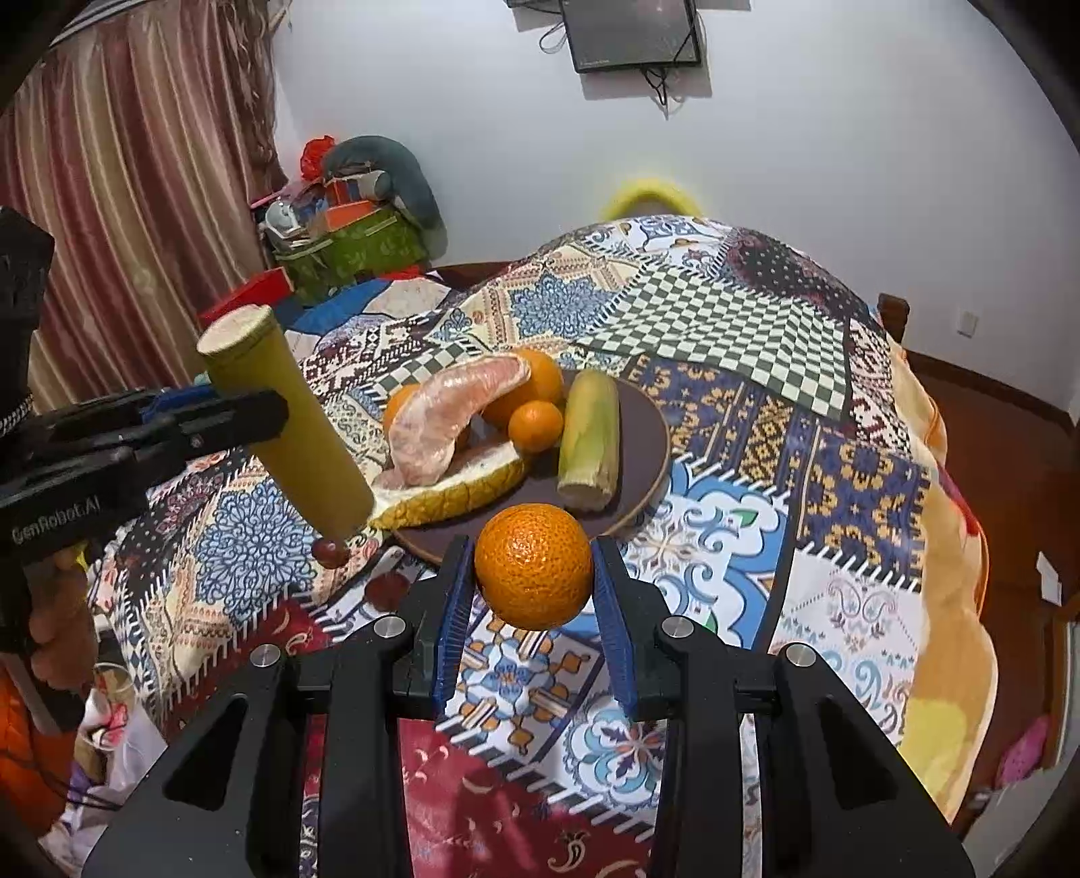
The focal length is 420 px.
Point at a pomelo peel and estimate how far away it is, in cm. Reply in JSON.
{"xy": [460, 497], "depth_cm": 24.2}
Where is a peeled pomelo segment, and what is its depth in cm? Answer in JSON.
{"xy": [453, 412], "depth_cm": 24.8}
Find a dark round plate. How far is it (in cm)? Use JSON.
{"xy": [649, 419], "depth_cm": 26.7}
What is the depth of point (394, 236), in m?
1.511
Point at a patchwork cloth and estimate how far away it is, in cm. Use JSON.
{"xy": [777, 433], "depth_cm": 25.3}
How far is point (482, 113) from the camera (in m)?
1.156
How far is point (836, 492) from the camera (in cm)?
22.1
